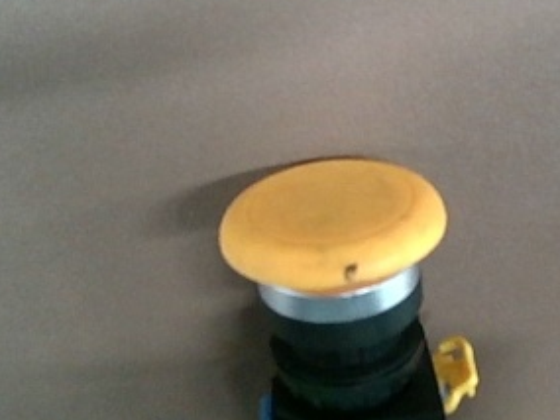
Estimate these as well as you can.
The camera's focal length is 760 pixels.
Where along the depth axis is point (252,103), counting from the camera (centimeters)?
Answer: 14.1 centimeters
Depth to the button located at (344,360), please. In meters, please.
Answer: 0.136 meters
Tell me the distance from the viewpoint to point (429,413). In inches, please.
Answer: 5.5 inches
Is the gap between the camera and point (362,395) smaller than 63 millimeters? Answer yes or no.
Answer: No
